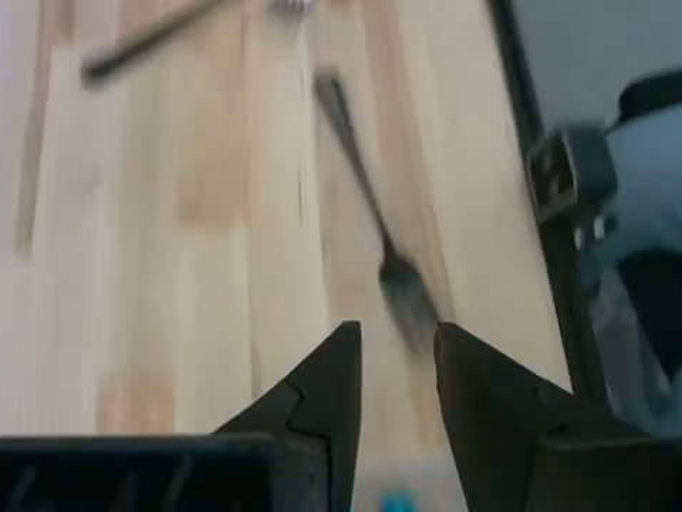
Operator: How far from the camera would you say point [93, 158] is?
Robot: About 303 mm
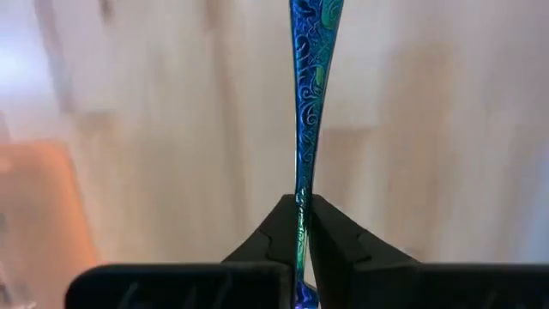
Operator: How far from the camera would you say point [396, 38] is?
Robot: About 163 mm
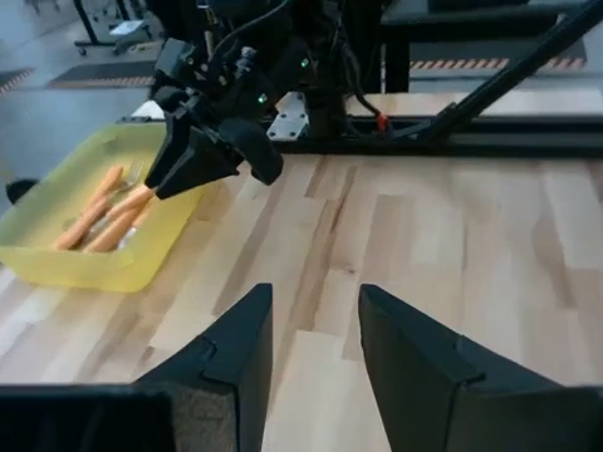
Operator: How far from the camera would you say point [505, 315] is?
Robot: About 343 mm
